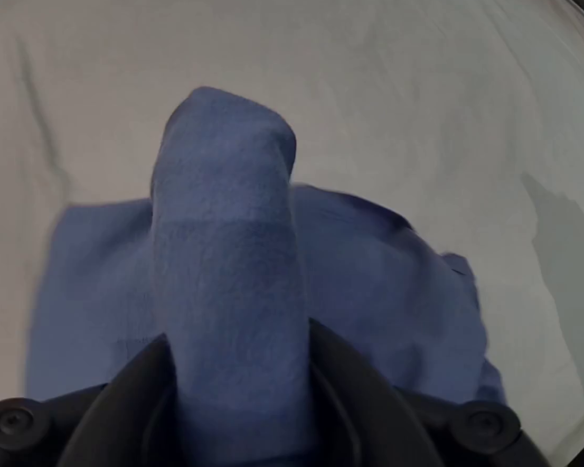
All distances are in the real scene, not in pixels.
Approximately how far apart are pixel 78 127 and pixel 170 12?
0.214 meters

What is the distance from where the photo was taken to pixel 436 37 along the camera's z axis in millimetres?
290

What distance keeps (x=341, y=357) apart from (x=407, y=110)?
22.9cm

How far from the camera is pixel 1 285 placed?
16.0cm

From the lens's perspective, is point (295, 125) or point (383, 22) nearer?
point (295, 125)

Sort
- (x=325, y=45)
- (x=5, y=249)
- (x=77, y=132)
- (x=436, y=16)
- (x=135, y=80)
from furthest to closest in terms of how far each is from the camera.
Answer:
(x=436, y=16) → (x=325, y=45) → (x=135, y=80) → (x=77, y=132) → (x=5, y=249)

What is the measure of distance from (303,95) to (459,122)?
0.481 ft

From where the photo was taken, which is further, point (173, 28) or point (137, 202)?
point (173, 28)

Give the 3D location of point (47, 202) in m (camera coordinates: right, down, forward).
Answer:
(-0.198, -0.016, 0.189)

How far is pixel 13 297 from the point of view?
159mm

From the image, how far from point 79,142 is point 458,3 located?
567mm

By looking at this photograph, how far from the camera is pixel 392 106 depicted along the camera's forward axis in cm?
23.9

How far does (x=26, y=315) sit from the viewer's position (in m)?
0.156

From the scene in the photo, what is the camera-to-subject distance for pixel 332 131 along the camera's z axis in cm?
22.5

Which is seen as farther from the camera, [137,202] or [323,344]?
[137,202]

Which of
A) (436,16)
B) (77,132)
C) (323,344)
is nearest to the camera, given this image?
(323,344)

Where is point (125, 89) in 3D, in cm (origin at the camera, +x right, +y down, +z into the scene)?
(-16.3, -13.7, 23.8)

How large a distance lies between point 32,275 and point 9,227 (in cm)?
5.8

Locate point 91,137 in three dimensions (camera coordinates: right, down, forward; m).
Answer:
(-0.177, -0.079, 0.215)

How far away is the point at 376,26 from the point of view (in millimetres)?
289

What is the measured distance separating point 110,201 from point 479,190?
0.286 meters

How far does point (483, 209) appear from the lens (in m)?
0.206

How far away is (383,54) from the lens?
0.880 ft
